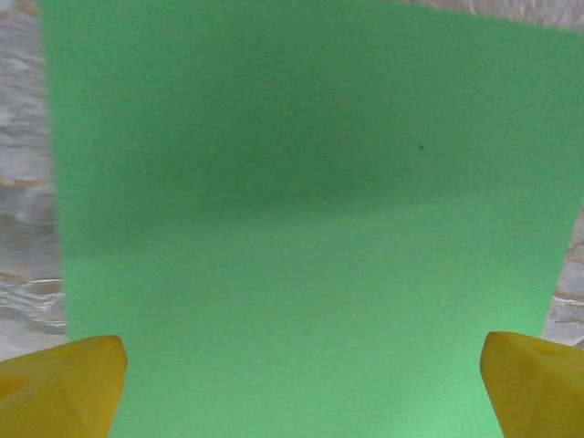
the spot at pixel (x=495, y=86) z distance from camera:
12.6 cm
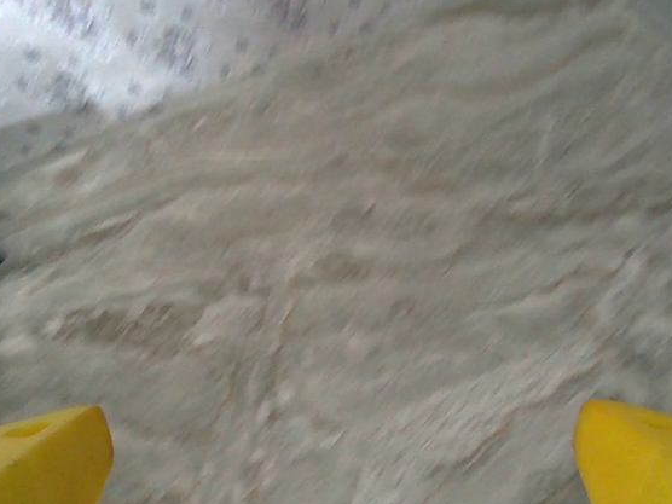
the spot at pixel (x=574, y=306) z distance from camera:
26.1 cm
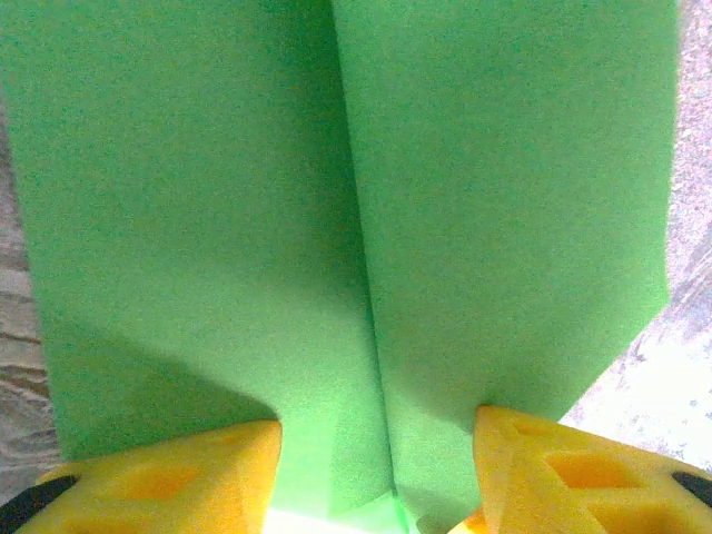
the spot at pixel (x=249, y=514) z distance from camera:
8.1 cm
